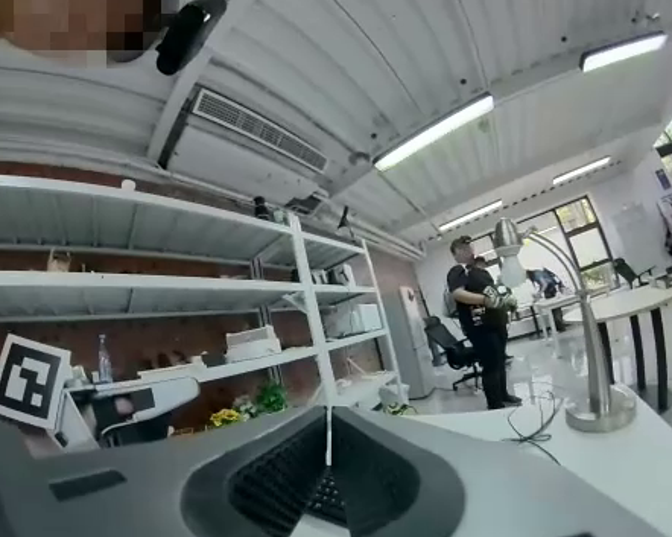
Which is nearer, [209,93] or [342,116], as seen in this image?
[209,93]

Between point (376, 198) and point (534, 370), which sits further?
point (376, 198)

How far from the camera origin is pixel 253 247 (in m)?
1.749

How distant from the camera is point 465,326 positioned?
194.1cm

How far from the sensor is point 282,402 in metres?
1.142

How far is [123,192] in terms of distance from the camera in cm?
81.7

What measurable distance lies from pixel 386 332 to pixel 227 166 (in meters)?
2.081

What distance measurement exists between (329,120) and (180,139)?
117.3cm

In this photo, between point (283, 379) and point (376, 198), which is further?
point (376, 198)

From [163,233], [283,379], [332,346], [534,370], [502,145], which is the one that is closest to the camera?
[163,233]

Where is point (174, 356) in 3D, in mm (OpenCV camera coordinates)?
(-840, 440, 985)

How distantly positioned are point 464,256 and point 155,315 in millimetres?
2555

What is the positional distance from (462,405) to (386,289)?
7.541 ft

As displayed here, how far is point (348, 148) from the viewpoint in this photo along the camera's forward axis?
7.812ft

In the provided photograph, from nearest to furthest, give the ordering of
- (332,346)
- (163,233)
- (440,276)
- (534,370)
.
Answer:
(163,233)
(332,346)
(534,370)
(440,276)

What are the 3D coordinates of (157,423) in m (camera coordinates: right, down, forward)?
(-0.183, 0.153, 0.166)

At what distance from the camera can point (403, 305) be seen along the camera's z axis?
2920 millimetres

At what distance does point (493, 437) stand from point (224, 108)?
209.1cm

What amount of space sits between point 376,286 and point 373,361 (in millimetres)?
1286

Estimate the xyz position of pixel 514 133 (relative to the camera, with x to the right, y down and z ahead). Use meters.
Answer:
(2.315, -1.819, 2.403)

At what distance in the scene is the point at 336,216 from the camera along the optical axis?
297.4 centimetres

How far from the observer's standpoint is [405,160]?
2.736m

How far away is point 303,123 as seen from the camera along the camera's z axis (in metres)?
1.954
